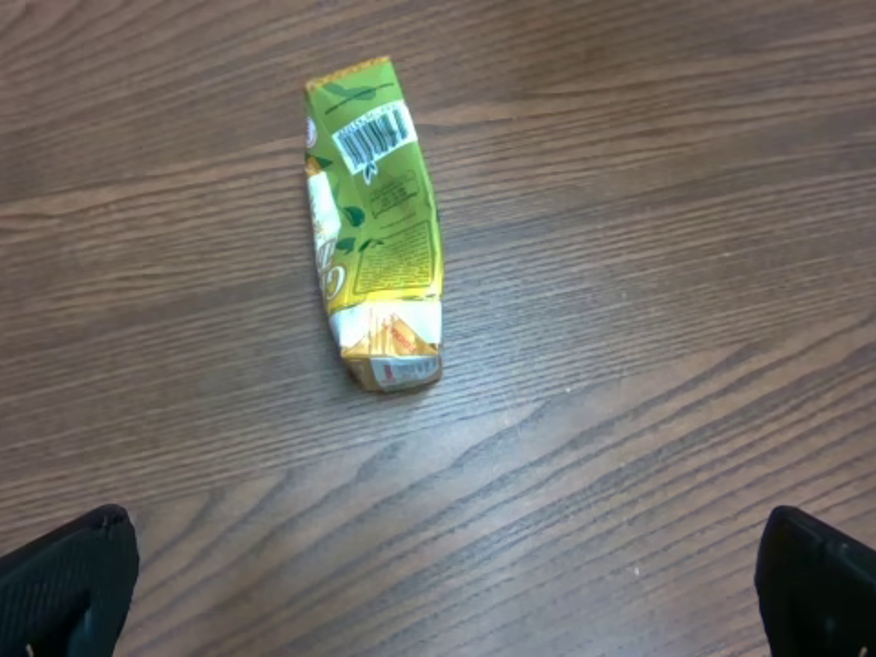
**Tool tip moves 29 cm along its heading. Still short of the green packet afterwards?**
Nope.

**What is the forward (approach-axis) distance from the jaw tips to the white barcode at (380, 130)?**
18.0 cm.

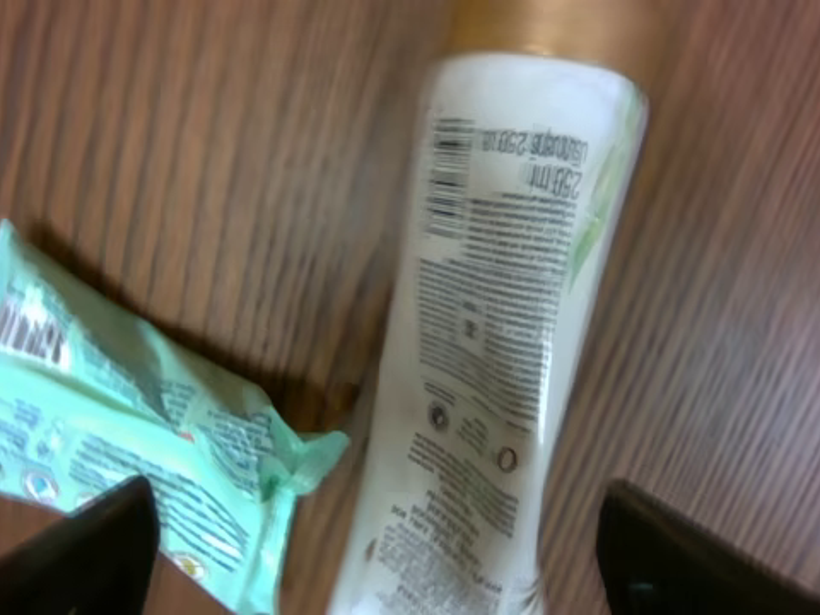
**Tool tip moves 3 cm along its heading. Still short of the white barcode at (24, 332) afterwards?**
Yep.

**What is the forward (approach-axis) distance from the jaw tips to the green packet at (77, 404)?**
6.5 cm.

